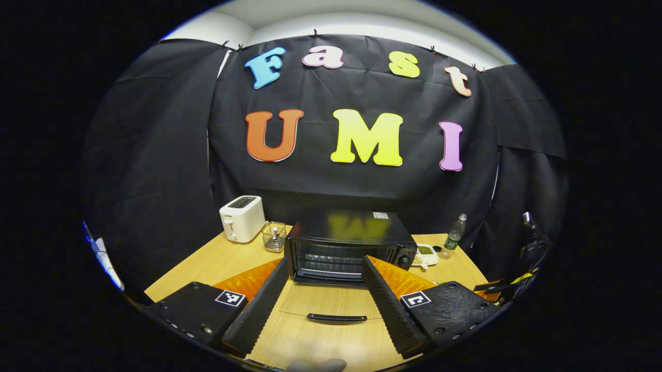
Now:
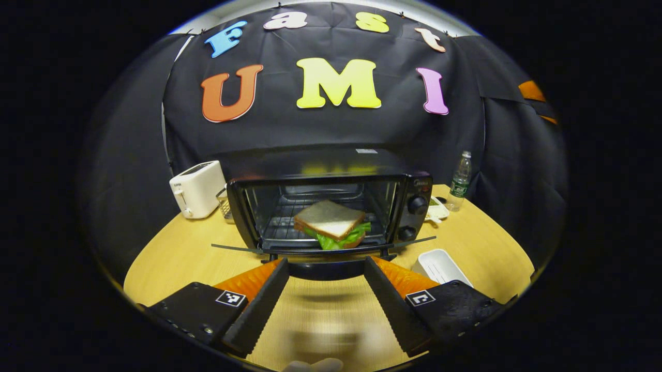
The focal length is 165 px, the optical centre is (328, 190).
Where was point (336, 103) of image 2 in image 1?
[364, 160]
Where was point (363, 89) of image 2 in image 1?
[388, 147]
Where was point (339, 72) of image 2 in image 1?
[369, 127]
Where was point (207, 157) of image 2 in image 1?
[249, 189]
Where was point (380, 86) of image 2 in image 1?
[404, 142]
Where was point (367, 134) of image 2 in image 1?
[387, 189]
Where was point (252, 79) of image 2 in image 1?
[293, 124]
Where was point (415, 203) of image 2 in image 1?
[403, 260]
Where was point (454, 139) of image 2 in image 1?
[463, 192]
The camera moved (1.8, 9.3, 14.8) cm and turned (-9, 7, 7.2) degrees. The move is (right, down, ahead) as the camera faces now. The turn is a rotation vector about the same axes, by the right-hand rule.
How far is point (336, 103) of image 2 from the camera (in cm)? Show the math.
Match in image 1: (364, 160)
Lens distortion: too large to triangulate
Estimated depth ≈ 53.5 cm
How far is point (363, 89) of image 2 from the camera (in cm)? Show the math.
Match in image 1: (388, 147)
Lens distortion: too large to triangulate
Estimated depth ≈ 52.2 cm
